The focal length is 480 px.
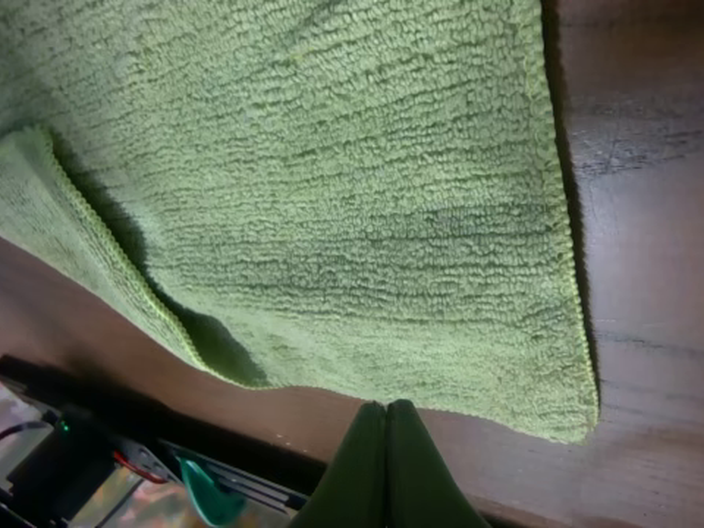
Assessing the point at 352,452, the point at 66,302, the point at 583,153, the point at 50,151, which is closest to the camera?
the point at 352,452

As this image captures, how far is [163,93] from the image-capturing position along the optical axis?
137 millimetres

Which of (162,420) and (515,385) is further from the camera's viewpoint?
(162,420)

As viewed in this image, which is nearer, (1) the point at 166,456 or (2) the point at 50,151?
(2) the point at 50,151

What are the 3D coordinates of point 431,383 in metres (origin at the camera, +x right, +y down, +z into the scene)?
(0.029, 0.043, 0.168)

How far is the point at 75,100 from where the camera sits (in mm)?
160

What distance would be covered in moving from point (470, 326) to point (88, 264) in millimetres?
184

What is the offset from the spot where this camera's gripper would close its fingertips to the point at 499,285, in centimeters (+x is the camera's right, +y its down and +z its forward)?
(3.3, -2.9, 2.6)

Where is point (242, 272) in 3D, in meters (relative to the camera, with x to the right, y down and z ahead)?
(-0.039, 0.003, 0.176)

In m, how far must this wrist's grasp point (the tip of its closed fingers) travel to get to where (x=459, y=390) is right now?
0.076

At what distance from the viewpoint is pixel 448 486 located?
0.061 metres

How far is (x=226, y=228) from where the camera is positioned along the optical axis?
16.6cm

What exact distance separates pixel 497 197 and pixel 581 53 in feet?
0.113

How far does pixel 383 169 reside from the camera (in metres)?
0.117

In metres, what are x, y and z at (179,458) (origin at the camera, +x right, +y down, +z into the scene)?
(-0.127, 0.144, 0.358)

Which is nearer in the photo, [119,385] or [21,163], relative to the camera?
[21,163]

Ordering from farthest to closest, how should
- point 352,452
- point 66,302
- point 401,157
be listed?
point 66,302 > point 401,157 > point 352,452

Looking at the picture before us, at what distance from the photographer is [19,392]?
1.615ft

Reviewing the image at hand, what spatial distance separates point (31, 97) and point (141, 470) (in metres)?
0.331

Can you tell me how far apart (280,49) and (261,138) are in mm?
27

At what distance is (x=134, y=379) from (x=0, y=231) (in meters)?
0.148

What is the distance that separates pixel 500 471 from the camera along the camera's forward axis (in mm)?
193

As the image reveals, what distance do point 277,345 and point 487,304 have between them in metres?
0.105

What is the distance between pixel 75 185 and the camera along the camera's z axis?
0.196 metres

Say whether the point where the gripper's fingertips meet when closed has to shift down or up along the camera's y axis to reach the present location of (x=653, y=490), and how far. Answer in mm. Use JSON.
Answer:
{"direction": "down", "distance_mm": 42}

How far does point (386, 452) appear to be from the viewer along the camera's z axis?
2.97 inches

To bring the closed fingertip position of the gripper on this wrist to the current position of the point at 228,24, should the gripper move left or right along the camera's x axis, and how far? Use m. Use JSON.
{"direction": "left", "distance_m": 0.034}
